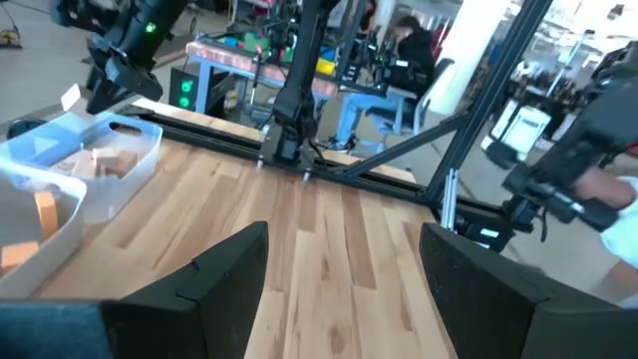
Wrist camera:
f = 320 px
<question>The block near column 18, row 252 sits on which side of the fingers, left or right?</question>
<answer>left</answer>
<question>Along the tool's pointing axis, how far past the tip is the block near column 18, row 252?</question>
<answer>~7.6 inches</answer>
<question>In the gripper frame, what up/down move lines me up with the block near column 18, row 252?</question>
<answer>5.1 inches down</answer>
